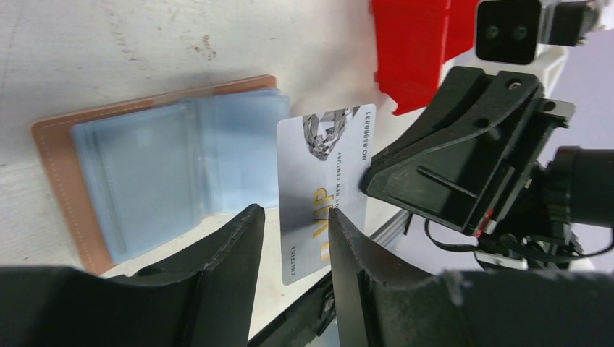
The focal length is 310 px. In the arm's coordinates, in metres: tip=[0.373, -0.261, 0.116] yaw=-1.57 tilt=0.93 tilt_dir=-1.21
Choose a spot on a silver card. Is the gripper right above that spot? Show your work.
Silver card: at (326, 166)
Where the gripper would land: (294, 212)
Error right in the picture ≈ 0.018 m
Error up in the picture ≈ 0.018 m
Picture right, in the arm's axes = (cos(yaw), sin(yaw)) = (cos(-1.57), sin(-1.57)) = (0.001, -1.000)
Picture up, in the arm's axes = (-sin(yaw), cos(yaw)) = (1.000, 0.001)
Move = error right × picture right + error up × picture up = 0.018 × (0.001, -1.000) + 0.018 × (1.000, 0.001) = (0.018, -0.018) m
Target = tip + move = (0.373, -0.261) + (0.018, -0.018) = (0.391, -0.279) m
Distance to move = √(0.018² + (-0.018)²) = 0.025 m
Lined up (within 0.02 m)? 0.025 ≥ 0.02, so no
